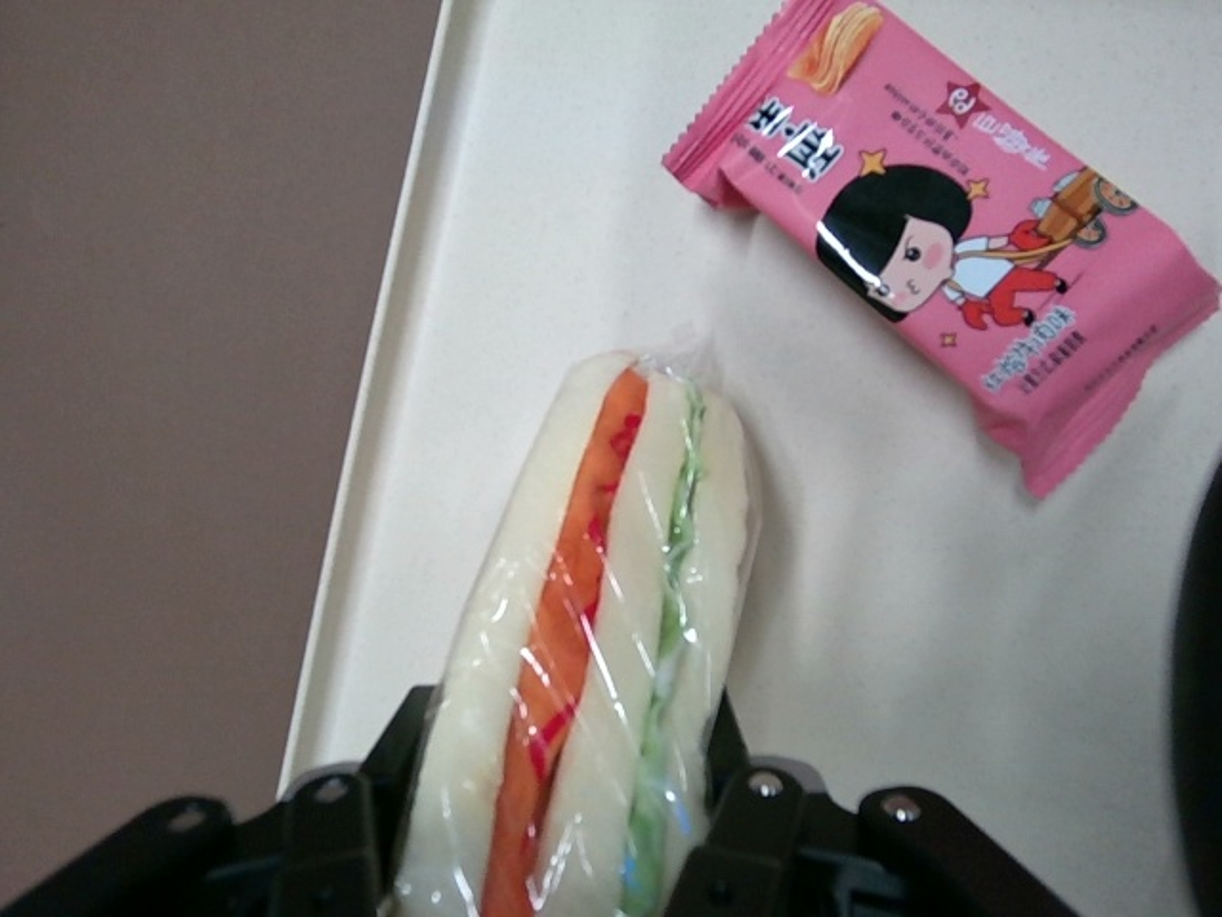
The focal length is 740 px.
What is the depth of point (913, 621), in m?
0.19
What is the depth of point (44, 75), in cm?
27.7
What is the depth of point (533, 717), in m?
0.13
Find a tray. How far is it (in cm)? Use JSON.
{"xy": [951, 635], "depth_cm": 19.2}
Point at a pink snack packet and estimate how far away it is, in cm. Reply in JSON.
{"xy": [1003, 256], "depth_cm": 15.2}
